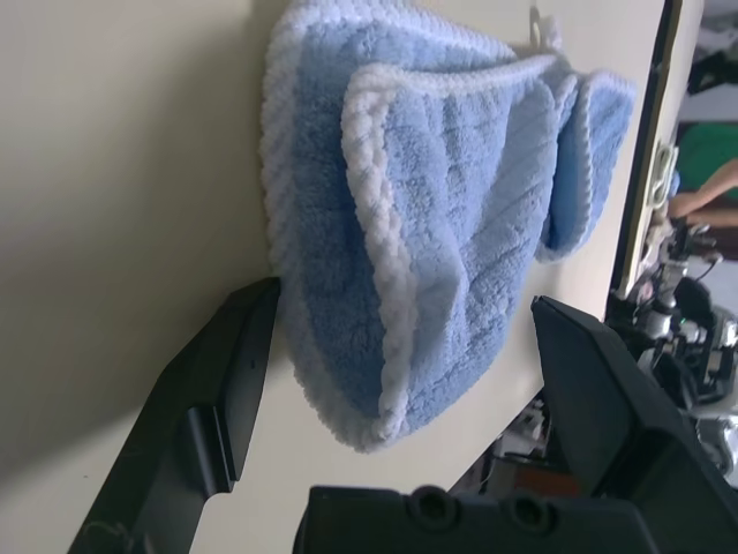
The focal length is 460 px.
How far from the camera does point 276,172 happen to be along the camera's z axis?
120 mm

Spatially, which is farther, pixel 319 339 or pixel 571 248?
pixel 571 248

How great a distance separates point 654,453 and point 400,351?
0.06 metres

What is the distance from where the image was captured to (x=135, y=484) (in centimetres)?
6.1

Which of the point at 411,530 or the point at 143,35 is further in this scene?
the point at 143,35

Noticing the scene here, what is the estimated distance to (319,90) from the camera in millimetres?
116

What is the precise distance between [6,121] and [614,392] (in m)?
0.12

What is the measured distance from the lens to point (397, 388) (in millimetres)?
116

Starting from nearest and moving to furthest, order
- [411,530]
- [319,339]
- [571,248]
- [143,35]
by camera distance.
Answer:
1. [411,530]
2. [143,35]
3. [319,339]
4. [571,248]

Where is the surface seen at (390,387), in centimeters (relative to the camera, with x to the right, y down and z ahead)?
(0.6, 2.7, 11.6)

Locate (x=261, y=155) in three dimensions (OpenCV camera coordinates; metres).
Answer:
(-0.028, -0.033, 0.119)

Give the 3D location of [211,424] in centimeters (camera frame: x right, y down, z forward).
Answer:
(-2.6, 2.4, 7.6)

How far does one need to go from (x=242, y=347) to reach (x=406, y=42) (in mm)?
100

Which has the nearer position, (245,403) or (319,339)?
(245,403)

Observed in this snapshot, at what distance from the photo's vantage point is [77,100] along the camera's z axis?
83mm

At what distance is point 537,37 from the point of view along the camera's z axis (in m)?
0.25

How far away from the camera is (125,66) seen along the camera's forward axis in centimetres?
8.8

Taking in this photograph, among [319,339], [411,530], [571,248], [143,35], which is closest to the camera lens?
[411,530]

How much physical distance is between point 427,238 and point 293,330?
0.153ft

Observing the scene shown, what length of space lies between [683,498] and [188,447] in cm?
8.0

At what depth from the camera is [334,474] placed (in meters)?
0.18

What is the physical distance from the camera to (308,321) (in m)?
0.13

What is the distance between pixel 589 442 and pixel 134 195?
0.349 ft
